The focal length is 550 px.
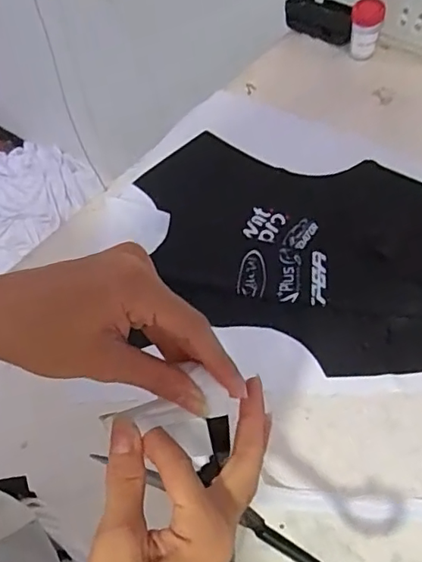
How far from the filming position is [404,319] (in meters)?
0.585

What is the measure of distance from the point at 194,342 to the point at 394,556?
0.314 metres

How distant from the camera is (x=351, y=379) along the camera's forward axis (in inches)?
21.86

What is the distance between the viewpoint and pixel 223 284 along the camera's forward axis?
2.047 ft

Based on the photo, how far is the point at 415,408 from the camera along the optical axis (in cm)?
53.3

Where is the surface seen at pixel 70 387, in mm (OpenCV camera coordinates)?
(-147, 112, 564)

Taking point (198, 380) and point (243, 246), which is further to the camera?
point (243, 246)

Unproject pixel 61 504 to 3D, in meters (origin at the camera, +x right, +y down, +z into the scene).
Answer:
(-0.138, 0.206, 0.488)

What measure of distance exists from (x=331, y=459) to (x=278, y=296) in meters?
0.187

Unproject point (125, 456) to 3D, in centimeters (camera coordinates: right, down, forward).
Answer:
(-4.2, 8.8, 26.6)

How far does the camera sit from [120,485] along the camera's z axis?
25.8 cm

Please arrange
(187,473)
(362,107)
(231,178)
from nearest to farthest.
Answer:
(187,473), (231,178), (362,107)

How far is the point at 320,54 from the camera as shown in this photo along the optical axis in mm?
888

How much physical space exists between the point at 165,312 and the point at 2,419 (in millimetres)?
361

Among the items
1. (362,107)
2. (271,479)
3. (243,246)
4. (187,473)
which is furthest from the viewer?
(362,107)

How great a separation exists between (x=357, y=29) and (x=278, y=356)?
55.0cm

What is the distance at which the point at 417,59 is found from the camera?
87.0cm

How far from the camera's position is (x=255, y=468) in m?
0.295

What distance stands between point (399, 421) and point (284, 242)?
0.784 feet

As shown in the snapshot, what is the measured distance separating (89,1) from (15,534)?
1275 millimetres

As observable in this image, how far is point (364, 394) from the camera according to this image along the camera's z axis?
0.545 metres

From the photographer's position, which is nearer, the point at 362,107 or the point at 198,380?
the point at 198,380

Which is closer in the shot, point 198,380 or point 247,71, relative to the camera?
point 198,380
